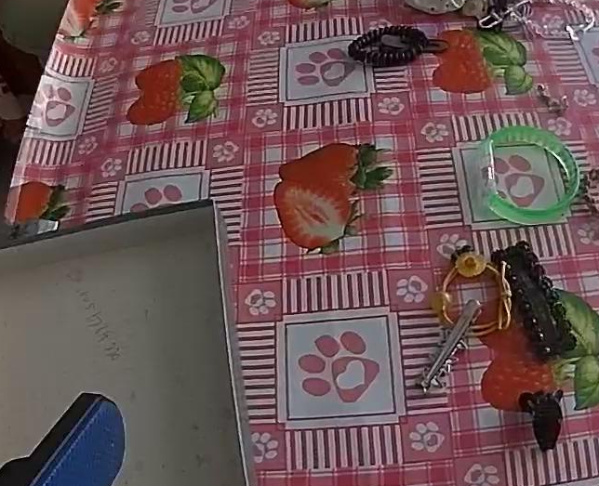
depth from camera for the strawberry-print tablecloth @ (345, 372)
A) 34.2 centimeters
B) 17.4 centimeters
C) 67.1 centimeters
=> A) 34.2 centimeters
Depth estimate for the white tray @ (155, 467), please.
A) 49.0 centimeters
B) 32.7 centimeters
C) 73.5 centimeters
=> B) 32.7 centimeters
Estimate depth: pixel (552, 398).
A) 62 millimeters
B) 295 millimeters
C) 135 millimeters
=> B) 295 millimeters
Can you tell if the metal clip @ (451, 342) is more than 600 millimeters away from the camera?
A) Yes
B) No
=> B) No
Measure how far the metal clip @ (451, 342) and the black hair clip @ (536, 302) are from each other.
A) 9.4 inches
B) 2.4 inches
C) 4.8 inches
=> B) 2.4 inches
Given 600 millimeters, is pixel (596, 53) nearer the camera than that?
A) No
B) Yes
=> B) Yes
